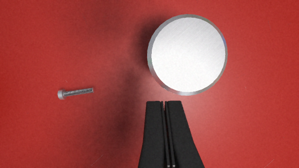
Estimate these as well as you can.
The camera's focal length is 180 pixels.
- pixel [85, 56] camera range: 26.4 cm.
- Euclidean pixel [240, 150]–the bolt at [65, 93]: 28.7 cm.
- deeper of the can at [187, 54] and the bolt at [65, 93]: The bolt.
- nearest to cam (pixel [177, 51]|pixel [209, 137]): Pixel [177, 51].
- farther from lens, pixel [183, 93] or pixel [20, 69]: Pixel [20, 69].
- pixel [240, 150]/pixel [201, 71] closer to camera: Pixel [201, 71].
